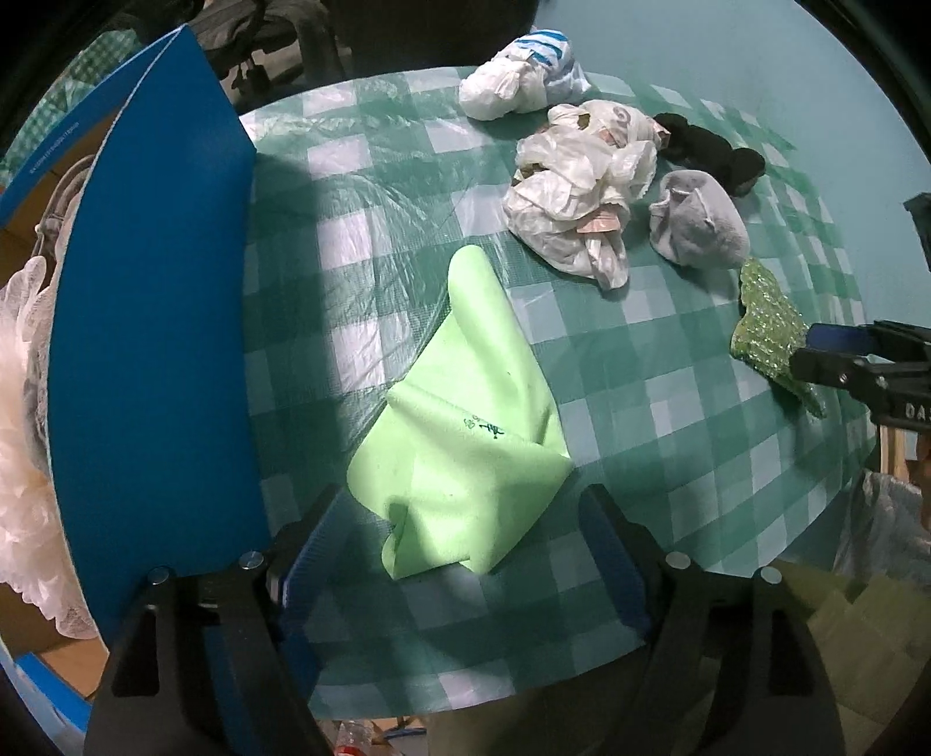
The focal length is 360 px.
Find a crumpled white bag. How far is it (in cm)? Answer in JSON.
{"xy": [582, 192], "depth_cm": 13.3}
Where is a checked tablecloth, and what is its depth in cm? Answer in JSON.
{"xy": [670, 419], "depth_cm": 15.8}
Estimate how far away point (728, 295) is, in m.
0.17
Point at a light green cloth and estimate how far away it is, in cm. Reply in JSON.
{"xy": [466, 442], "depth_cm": 13.3}
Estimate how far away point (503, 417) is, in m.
0.14
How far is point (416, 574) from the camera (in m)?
0.14
